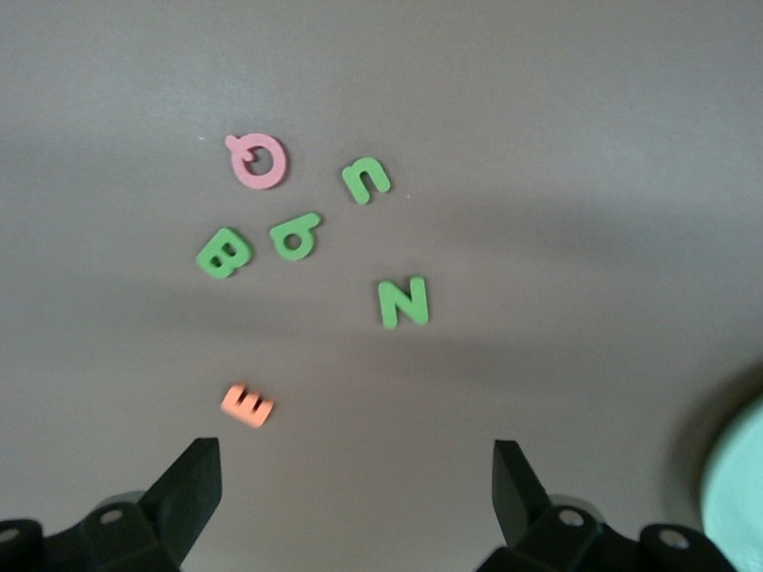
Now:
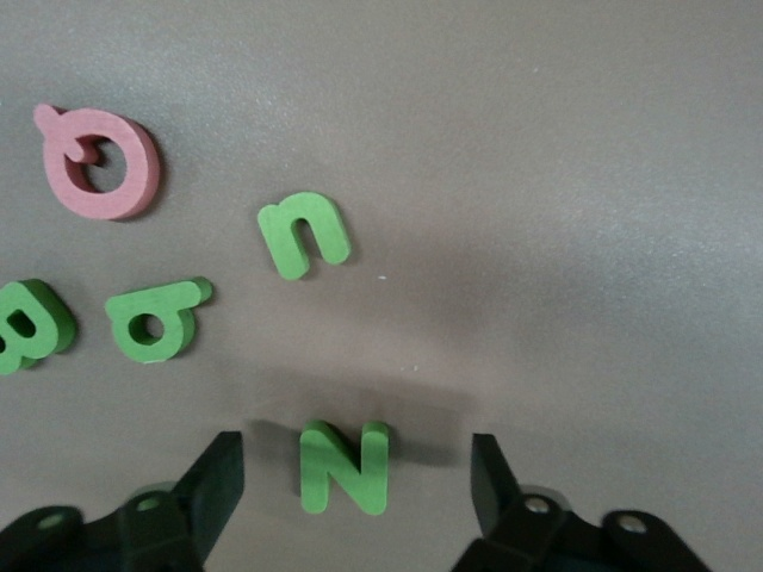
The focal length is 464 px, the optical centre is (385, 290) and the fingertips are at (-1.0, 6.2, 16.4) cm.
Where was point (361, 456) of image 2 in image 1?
[411, 292]
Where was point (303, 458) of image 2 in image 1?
[381, 298]
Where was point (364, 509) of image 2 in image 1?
[416, 320]
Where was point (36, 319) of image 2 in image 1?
[236, 246]
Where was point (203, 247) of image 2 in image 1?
[314, 194]
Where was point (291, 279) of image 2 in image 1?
[362, 203]
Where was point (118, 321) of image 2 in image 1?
[277, 239]
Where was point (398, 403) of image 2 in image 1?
[426, 262]
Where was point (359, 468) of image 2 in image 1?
[411, 298]
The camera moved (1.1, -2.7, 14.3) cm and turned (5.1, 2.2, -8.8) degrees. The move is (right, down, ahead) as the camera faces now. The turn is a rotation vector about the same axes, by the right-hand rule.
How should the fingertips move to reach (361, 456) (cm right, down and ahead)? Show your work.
In image 1: (411, 292)
Lens distortion: small
Without the rotation = (411, 292) rotated by (-5.1, -2.2, 8.8) degrees = (390, 336)
Disparity in y = 336 − 456 = -120 px
Pixels from centre = 336 − 290 = 46 px
Depth = (focal length × move down − pixels from centre × move ahead) / disparity = (464 × (-2.7) − 46 × 14.3) / (-120) = (-1252.8 − 657.8) / (-120) = -1910.6 / (-120) = 15.9 cm
Right of the camera = (x − centre x) × depth / focal length = (361 − 385) × 15.9 / 464 = -0.8 cm
Down from the camera = (y − centre y) × depth / focal length = (456 − 290) × 15.9 / 464 = 5.7 cm
From the fingertips = (right, down, depth) − fingertips = (-0.8, 5.7, 15.9) − (-1.0, 6.2, 16.4) = (0.2, -0.5, -0.5) cm
Between the fingers? yes
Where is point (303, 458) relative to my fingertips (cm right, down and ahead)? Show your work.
In image 1: (381, 298)
Lens distortion: small
Without the rotation = (381, 298) rotated by (-5.1, -2.2, 8.8) degrees = (359, 337)
Disparity in y = 337 − 458 = -121 px
Pixels from centre = 337 − 290 = 47 px
Depth = (focal length × move down − pixels from centre × move ahead) / disparity = (464 × (-2.7) − 47 × 14.3) / (-121) = (-1252.8 − 672.1) / (-121) = -1924.9 / (-121) = 15.9 cm
Right of the camera = (x − centre x) × depth / focal length = (303 − 385) × 15.9 / 464 = -2.8 cm
Down from the camera = (y − centre y) × depth / focal length = (458 − 290) × 15.9 / 464 = 5.8 cm
From the fingertips = (right, down, depth) − fingertips = (-2.8, 5.8, 15.9) − (-1.0, 6.2, 16.4) = (-1.8, -0.4, -0.5) cm
Between the fingers? yes
